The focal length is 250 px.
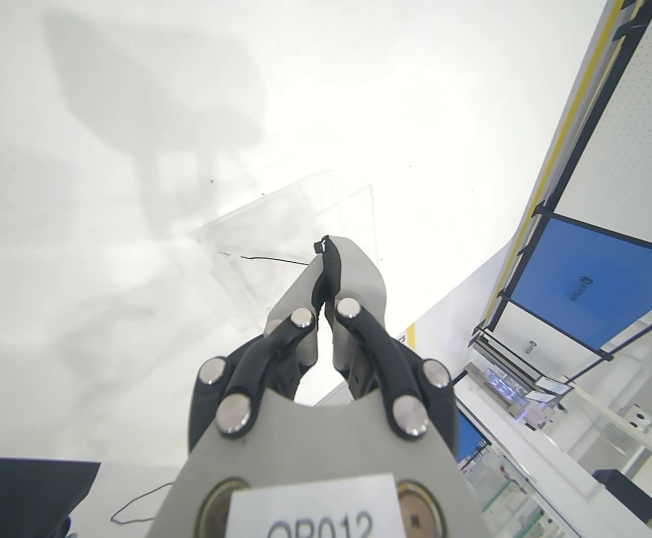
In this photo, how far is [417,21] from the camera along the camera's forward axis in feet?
0.443

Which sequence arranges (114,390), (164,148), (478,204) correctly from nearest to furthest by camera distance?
(164,148) < (114,390) < (478,204)

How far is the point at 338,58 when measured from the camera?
0.408 feet

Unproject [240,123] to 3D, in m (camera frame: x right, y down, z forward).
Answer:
(-0.044, -0.068, 0.115)

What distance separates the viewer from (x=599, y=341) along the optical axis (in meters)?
2.186

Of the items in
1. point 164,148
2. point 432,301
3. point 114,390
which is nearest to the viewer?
point 164,148

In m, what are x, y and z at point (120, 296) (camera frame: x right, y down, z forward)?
(-0.115, 0.022, 0.125)

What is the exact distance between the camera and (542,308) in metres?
2.531

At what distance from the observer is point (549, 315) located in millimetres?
2495

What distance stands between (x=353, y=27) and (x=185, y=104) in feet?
0.311

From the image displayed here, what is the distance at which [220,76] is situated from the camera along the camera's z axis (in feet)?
0.337

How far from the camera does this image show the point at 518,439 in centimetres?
328.1

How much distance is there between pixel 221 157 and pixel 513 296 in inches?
139.93

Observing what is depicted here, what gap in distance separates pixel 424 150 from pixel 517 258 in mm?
3051

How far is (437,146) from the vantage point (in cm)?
19.7

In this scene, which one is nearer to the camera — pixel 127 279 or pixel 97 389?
pixel 127 279

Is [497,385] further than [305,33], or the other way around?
[497,385]

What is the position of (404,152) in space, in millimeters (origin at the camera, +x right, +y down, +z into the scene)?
(61, -83, 182)

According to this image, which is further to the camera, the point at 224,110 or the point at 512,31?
the point at 512,31

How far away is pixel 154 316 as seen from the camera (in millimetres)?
141

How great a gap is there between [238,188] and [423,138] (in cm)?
14.9

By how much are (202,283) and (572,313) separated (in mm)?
3329

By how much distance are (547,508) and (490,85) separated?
5057mm
